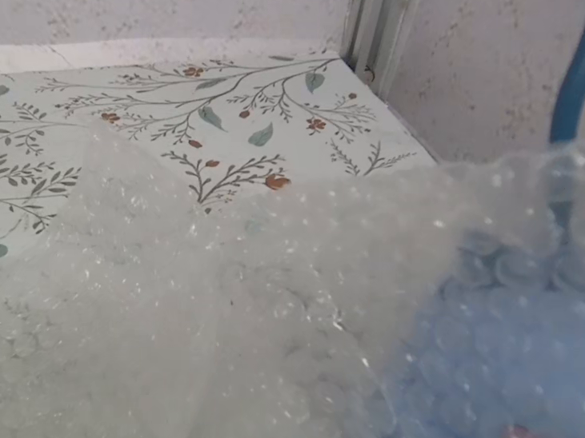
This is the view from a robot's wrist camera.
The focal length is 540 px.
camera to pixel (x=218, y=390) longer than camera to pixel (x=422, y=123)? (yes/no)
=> no
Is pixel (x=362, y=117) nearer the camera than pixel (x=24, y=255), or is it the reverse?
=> pixel (x=24, y=255)
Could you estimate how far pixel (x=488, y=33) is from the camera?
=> ~418 mm
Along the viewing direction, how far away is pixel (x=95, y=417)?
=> ~191 mm
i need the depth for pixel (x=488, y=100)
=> ~421 mm
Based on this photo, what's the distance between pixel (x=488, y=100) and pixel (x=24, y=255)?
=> ~327 mm
